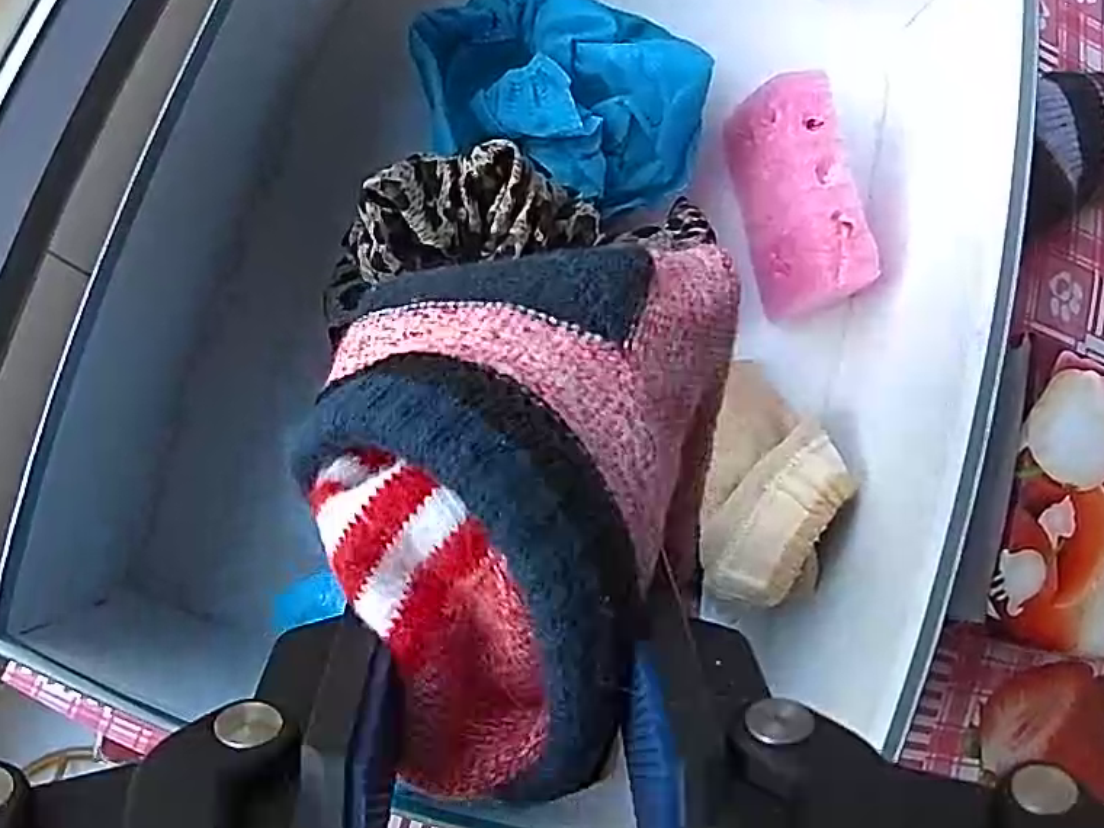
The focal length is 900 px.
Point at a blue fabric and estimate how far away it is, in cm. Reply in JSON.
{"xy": [567, 76], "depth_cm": 24.3}
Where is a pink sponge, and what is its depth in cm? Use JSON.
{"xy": [801, 208], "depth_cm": 25.7}
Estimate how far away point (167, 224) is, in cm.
20.4
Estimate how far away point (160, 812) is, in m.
0.062
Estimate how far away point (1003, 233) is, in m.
0.204
